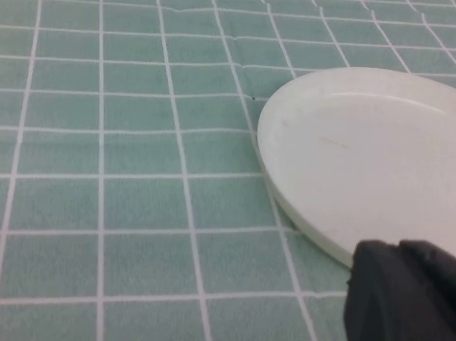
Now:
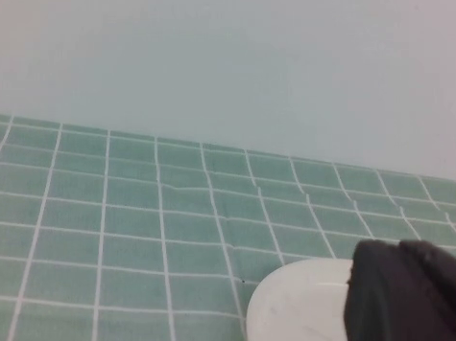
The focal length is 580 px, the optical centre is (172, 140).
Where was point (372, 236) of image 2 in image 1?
[389, 46]
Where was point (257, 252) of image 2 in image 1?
[268, 69]
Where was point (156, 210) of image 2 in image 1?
[158, 34]
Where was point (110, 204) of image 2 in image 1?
[108, 31]
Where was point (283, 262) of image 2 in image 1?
[295, 76]
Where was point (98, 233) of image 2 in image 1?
[97, 60]
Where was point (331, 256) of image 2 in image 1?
[346, 65]
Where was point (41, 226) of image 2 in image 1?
[36, 57]
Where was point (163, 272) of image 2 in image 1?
[169, 94]
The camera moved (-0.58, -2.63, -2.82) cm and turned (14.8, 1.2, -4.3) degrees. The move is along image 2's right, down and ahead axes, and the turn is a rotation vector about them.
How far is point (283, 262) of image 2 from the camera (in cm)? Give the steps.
Match in image 1: (295, 76)
Lens distortion: small
Corrected for the turn = (295, 76) rotated by (-14.8, -1.2, 4.3) degrees = (282, 236)
Disparity in y = 236 − 262 = -26 px
Pixels from centre = 236 − 140 = 96 px
Depth = (focal length × move down − pixels from centre × move ahead) ÷ disparity = (580 × (-2.63) − 96 × (-2.82)) ÷ (-26) = (-1525.4 − (-270.72)) ÷ (-26) = -1254.68 ÷ (-26) = 48.3 cm
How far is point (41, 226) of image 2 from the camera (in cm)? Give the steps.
Match in image 1: (36, 57)
Lens distortion: small
Corrected for the turn = (36, 57) rotated by (-14.8, -1.2, 4.3) degrees = (25, 197)
Disparity in y = 197 − 226 = -29 px
Pixels from centre = 197 − 140 = 57 px
Depth = (focal length × move down − pixels from centre × move ahead) ÷ disparity = (580 × (-2.63) − 57 × (-2.82)) ÷ (-29) = (-1525.4 − (-160.74)) ÷ (-29) = -1364.66 ÷ (-29) = 47.1 cm
